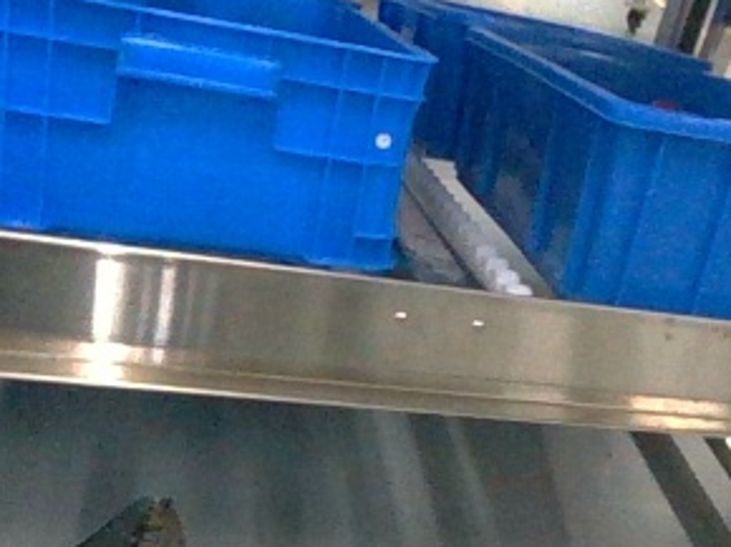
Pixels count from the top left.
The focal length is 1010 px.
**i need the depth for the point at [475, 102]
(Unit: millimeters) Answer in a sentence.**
Measured from the camera, the point at [475, 102] is 1041mm away.

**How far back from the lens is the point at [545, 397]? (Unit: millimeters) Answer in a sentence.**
Measured from the camera, the point at [545, 397] is 736mm away.

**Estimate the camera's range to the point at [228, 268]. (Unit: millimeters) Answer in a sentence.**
The depth of the point at [228, 268] is 637mm.

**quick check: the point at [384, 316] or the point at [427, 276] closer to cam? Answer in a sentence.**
From the camera's viewpoint, the closer of the point at [384, 316] and the point at [427, 276] is the point at [384, 316].

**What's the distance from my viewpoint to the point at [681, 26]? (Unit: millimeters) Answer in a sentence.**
The point at [681, 26] appears at a camera distance of 1438mm.

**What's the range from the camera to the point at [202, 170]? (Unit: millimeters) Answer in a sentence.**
The photo places the point at [202, 170] at a depth of 684mm.

